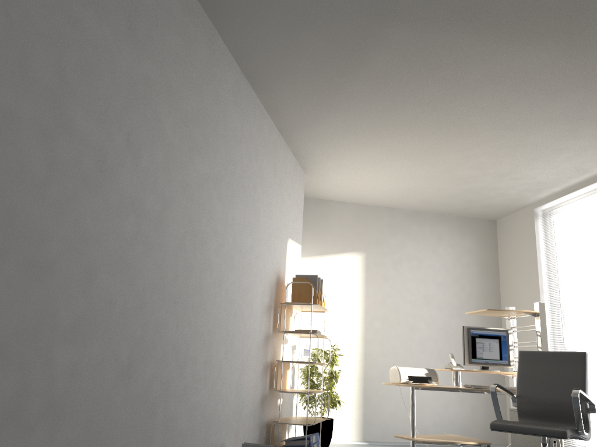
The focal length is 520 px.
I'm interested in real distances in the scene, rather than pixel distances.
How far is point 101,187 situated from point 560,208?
567 cm

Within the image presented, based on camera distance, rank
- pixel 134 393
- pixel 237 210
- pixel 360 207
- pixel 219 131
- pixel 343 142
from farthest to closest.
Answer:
pixel 360 207
pixel 343 142
pixel 237 210
pixel 219 131
pixel 134 393

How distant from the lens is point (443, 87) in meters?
4.03

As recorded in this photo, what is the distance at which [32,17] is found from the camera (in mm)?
1851

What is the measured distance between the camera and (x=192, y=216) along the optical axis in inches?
122

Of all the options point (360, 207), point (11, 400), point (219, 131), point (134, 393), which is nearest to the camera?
point (11, 400)

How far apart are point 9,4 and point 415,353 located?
592cm

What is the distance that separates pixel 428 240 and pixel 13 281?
5.94 meters

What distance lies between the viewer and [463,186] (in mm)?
6105

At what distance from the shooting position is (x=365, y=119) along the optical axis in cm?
460

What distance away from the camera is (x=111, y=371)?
89.5 inches

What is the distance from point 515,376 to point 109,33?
193 inches

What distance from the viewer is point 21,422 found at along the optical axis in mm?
1770

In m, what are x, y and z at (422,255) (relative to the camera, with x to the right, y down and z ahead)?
(1.66, 0.43, 6.94)

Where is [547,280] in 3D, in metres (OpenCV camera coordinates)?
(3.06, 0.70, 6.36)

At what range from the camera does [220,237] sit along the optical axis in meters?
3.49

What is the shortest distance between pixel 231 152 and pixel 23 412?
7.61ft

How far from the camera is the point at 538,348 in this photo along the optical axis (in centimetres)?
495

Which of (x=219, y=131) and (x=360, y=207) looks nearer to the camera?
(x=219, y=131)

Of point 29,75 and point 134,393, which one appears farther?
point 134,393

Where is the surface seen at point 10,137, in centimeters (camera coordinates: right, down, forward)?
(-97, -29, 175)

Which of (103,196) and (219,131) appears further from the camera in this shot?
(219,131)

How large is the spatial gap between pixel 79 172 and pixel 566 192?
5.63 m
